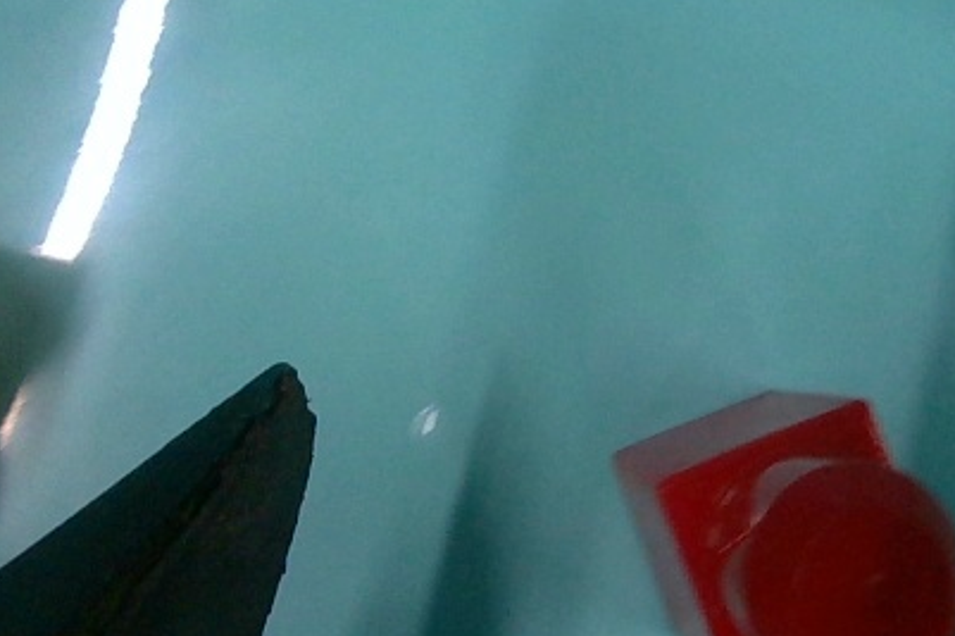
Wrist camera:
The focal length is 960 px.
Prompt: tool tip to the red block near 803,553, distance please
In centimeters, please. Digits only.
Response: 1.7

